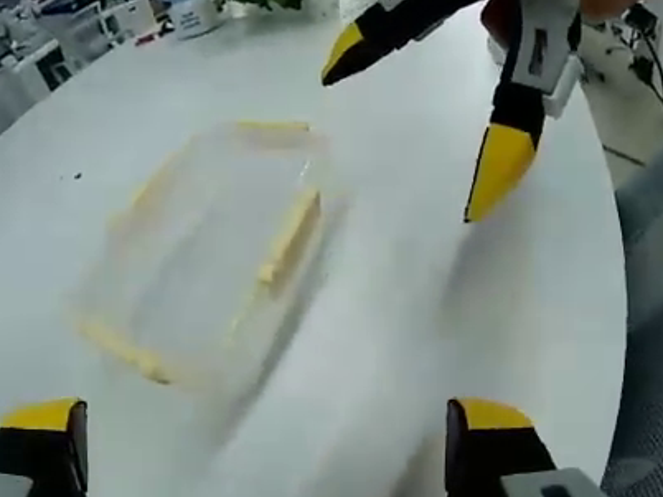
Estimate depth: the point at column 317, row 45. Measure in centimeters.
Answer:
50.9 cm.
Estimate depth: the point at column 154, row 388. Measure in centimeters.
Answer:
19.2 cm.
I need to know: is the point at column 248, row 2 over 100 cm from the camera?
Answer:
No.
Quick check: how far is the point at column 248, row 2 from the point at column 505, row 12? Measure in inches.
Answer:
27.4 in.
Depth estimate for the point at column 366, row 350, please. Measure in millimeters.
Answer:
204 mm.
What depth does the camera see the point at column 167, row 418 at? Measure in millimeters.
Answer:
180 mm.
